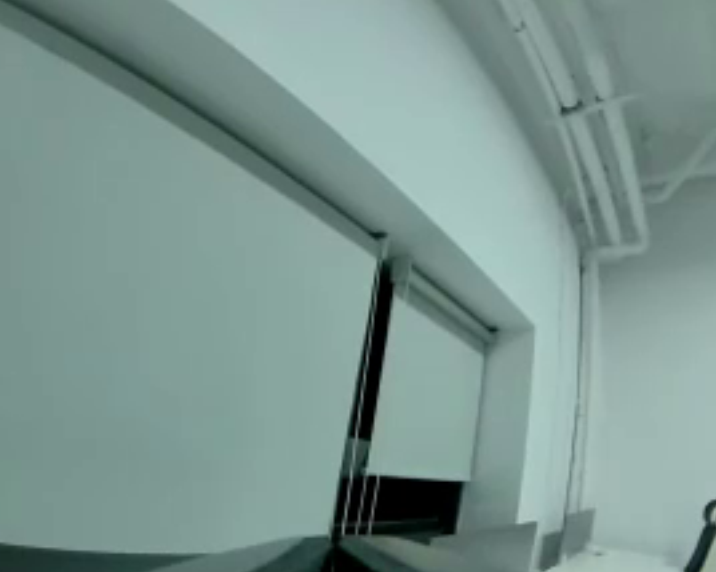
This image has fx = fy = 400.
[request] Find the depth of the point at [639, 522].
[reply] 189.0cm
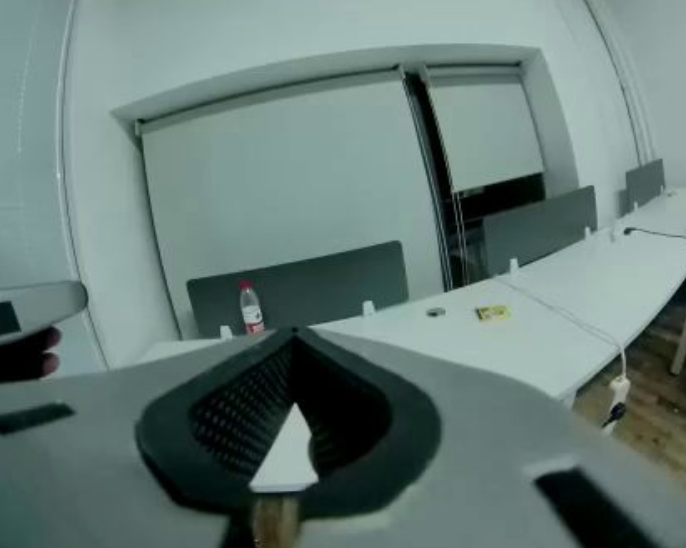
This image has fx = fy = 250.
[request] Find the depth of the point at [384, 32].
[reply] 71.3cm
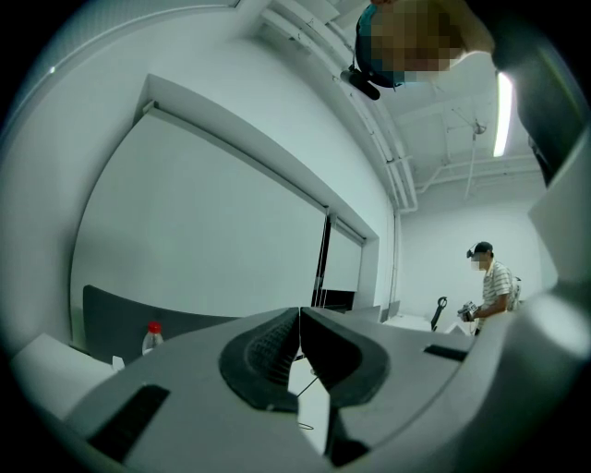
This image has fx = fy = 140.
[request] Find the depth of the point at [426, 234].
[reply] 196.7cm
